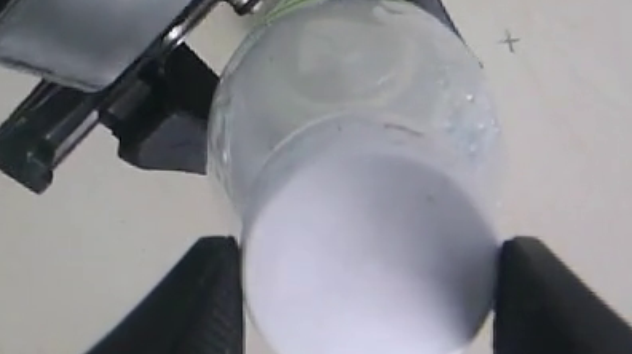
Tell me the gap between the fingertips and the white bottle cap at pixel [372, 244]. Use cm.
0.9 centimetres
